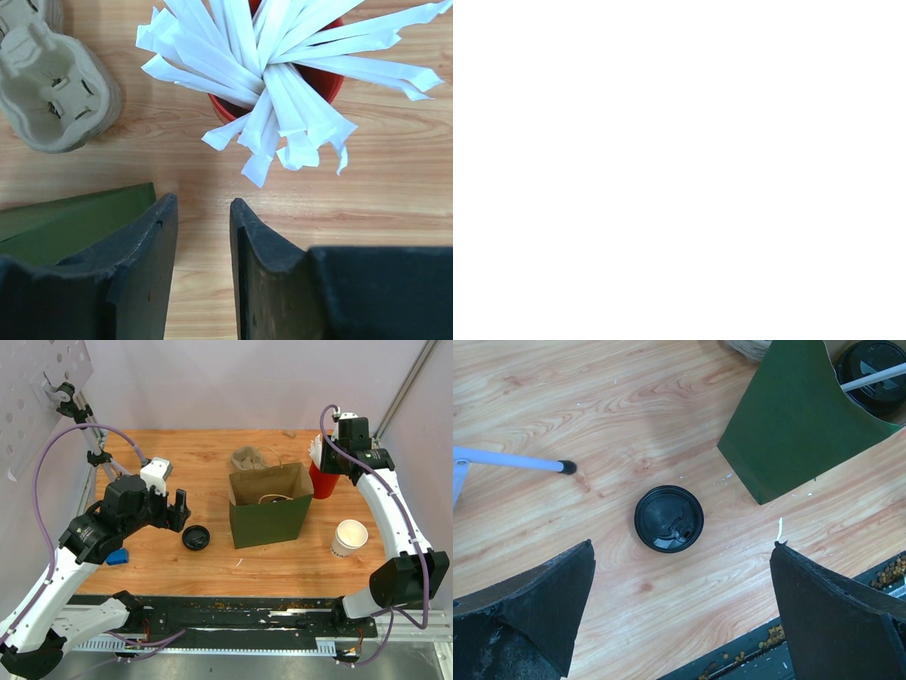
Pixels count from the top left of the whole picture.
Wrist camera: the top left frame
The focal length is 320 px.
- how far to the grey pulp carrier at (31, 68) from the fingertips
No need to be exact. Spell it out.
- Twenty-seven centimetres
